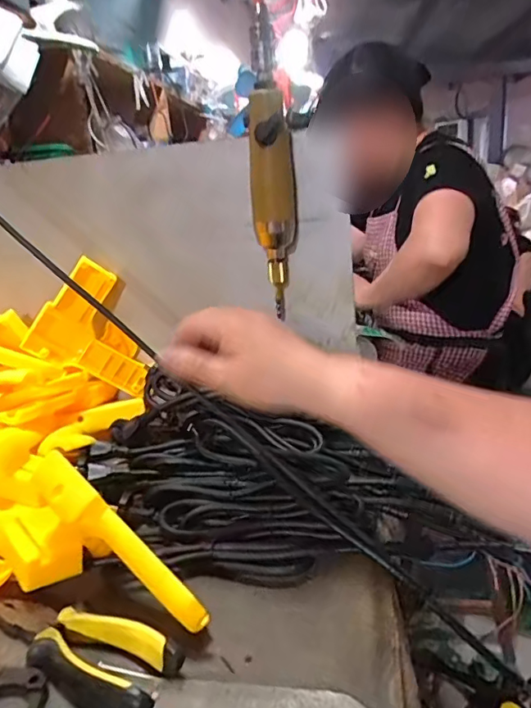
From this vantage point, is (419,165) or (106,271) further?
(419,165)

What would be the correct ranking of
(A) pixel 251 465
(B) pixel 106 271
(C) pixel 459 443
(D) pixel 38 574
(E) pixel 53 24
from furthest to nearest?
(E) pixel 53 24, (B) pixel 106 271, (A) pixel 251 465, (D) pixel 38 574, (C) pixel 459 443

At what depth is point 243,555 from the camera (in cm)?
40.8

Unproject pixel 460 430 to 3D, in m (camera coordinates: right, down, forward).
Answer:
(0.124, 0.049, 0.337)

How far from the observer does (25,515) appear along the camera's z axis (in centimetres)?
42.1

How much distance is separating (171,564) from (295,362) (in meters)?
0.189

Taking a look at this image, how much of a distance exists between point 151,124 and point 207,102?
2.300 feet

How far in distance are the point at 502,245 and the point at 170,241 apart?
2.875ft

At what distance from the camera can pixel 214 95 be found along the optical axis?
220.3 cm

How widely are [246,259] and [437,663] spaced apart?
3.499 feet

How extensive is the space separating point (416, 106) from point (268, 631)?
1.126 metres

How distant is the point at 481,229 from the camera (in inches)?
45.02

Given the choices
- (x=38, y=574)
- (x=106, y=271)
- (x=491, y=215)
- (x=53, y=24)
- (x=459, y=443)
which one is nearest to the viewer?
(x=459, y=443)

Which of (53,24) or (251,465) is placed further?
(53,24)

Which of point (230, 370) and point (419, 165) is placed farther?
point (419, 165)

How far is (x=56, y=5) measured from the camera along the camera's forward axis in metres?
0.932

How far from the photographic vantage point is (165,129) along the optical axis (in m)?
1.618

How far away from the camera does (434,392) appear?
1.162 ft

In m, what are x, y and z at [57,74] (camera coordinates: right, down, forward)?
(-0.429, -0.576, 1.093)

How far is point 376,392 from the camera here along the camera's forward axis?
346mm

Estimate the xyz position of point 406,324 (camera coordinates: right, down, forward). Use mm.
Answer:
(297, -61, 1113)

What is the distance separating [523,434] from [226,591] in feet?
0.769

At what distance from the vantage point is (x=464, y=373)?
112.2 cm
